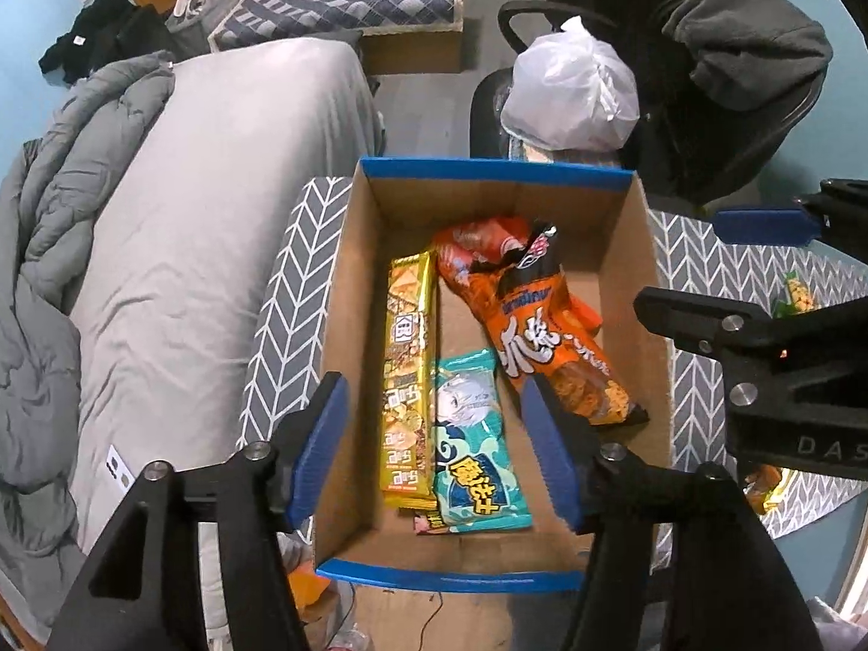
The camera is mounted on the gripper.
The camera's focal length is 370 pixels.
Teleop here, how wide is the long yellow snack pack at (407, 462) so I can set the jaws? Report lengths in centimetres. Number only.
4.1
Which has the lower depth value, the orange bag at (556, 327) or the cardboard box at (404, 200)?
orange bag
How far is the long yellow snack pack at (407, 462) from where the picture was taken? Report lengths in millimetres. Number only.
250
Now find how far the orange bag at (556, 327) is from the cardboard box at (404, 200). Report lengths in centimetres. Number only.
16.8
